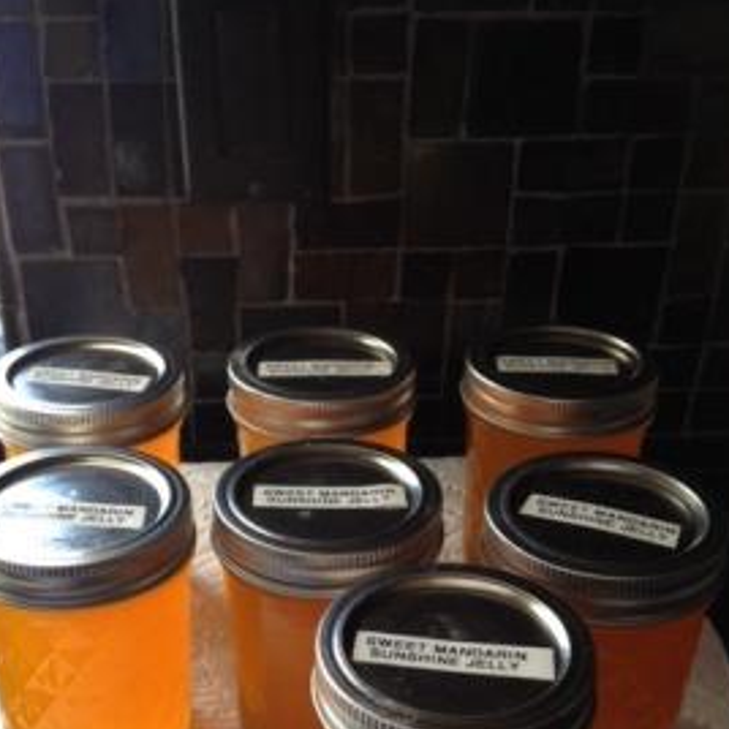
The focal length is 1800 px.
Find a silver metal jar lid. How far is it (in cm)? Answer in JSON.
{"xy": [455, 675], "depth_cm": 46.5}
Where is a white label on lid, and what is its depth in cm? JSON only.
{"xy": [455, 656], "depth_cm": 46.9}
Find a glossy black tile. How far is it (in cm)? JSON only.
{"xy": [134, 17], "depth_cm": 61.8}
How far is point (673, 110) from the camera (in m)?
0.64
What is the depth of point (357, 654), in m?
0.47
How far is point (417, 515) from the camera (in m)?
0.53
